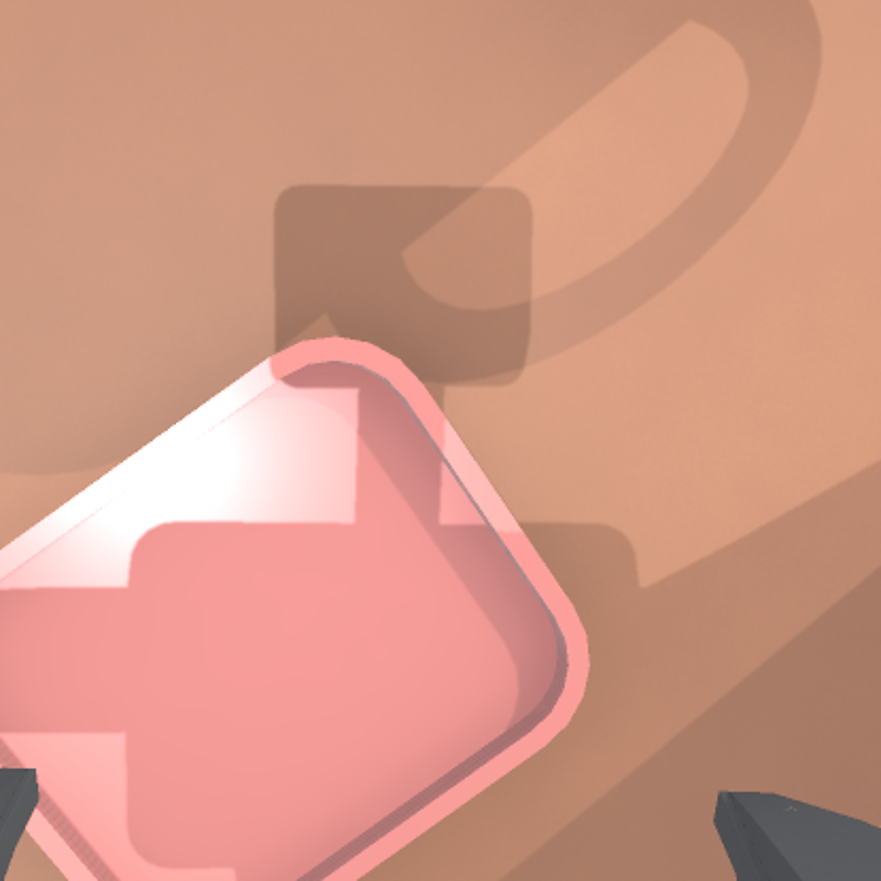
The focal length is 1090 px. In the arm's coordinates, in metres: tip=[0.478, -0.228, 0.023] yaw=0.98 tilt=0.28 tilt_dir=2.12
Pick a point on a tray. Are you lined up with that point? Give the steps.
Tray: at (260, 654)
Going straight down, the gripper lands at: (324, 619)
Offset right in the picture ~ -0.012 m
Offset up in the picture ~ -0.007 m
Picture right, in the arm's axes = (cos(yaw), sin(yaw)) = (cos(0.98), sin(0.98)) = (0.557, 0.830)
Picture up, in the arm's axes = (-sin(yaw), cos(yaw)) = (-0.830, 0.557)
Move = offset right * picture right + offset up * picture up = -0.012 * (0.557, 0.830) + (-0.007) * (-0.830, 0.557) = (-0.001, -0.014) m
Target = tip + move = (0.478, -0.228) + (-0.001, -0.014) = (0.477, -0.242) m
Distance to move = sqrt((-0.001)**2 + (-0.014)**2) = 0.014 m
Lined up (within 0.02 m)? 0.014 < 0.02, so yes
